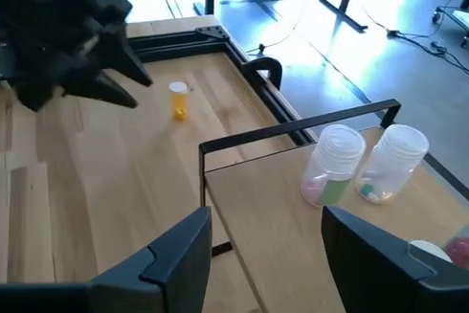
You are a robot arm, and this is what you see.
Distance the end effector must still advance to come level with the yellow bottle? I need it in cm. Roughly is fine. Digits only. 40
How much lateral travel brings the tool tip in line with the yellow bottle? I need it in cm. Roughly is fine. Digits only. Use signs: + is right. -11
